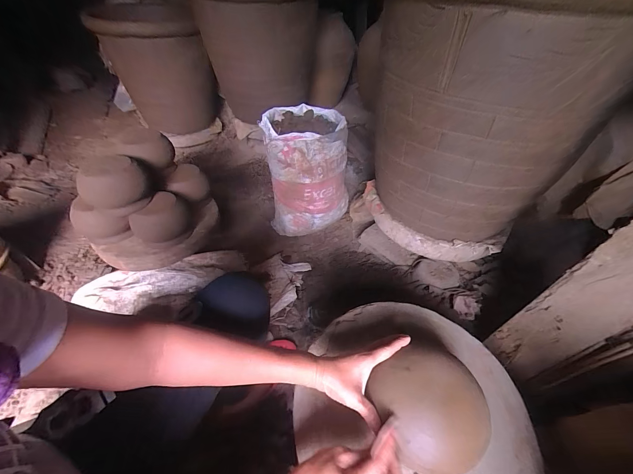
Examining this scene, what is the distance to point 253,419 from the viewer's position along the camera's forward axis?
604mm

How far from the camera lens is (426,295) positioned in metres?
0.781

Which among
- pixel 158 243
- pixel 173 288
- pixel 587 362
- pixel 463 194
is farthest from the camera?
pixel 173 288

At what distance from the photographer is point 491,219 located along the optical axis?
626 mm

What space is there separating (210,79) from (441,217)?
1.228m

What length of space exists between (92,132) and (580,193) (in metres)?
2.319

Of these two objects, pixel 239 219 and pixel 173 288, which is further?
pixel 239 219

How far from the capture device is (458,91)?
0.469 metres

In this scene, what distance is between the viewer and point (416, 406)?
13.43 inches

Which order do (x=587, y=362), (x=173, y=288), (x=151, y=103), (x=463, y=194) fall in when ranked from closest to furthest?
(x=587, y=362) < (x=463, y=194) < (x=173, y=288) < (x=151, y=103)

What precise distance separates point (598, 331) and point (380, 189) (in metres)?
0.498

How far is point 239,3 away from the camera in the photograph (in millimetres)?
729

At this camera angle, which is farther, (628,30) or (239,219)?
(239,219)

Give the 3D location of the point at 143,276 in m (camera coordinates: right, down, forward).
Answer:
(-0.509, 0.117, 0.825)

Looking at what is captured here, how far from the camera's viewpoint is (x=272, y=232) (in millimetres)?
1106

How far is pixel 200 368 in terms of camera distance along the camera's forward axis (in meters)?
0.329

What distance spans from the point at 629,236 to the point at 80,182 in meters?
1.000

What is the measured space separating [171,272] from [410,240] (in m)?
0.703

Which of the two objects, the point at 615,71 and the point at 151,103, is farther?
the point at 151,103

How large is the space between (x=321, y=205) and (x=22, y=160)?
149.4 cm

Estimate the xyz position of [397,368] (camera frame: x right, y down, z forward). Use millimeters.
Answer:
(108, 176, 374)

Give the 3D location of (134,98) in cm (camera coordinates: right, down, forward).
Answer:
(-79.9, -61.1, 123.2)

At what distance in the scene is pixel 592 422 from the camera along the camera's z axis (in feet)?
1.333
